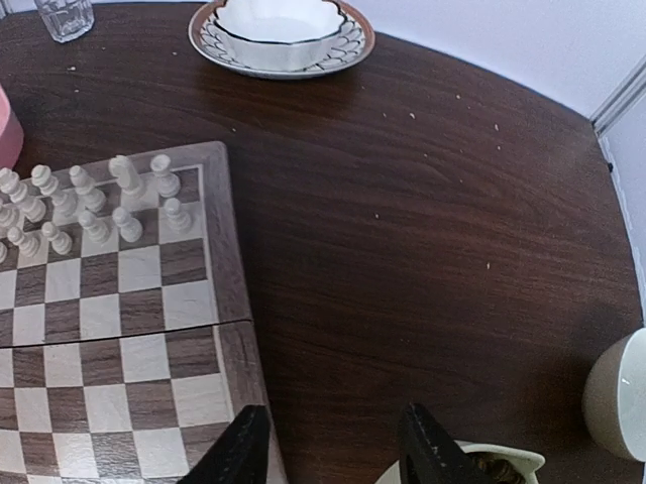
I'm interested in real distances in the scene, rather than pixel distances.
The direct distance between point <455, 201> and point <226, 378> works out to 24 cm.
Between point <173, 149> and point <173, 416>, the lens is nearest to point <173, 416>.
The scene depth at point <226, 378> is 18 cm.
